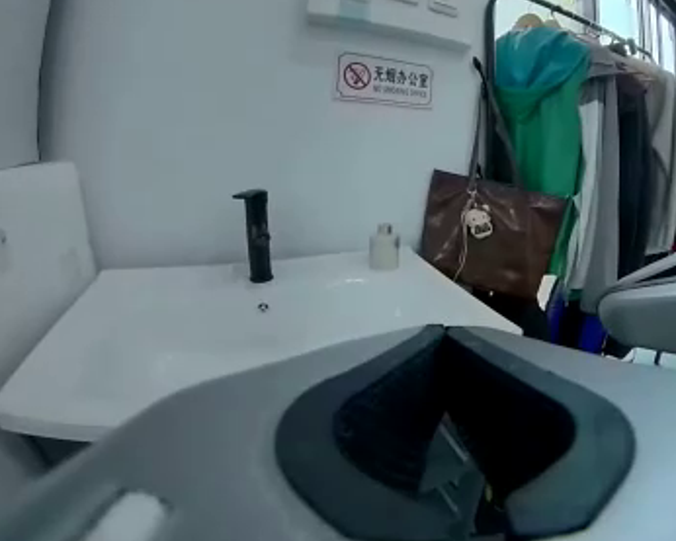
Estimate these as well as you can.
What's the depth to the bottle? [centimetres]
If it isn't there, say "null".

About 61.7 cm.

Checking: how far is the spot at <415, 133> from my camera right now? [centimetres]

Approximately 64.8 cm.

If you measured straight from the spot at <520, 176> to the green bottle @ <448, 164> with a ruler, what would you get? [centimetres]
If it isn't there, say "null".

null

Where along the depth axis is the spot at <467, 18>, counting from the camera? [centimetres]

50.7 cm.

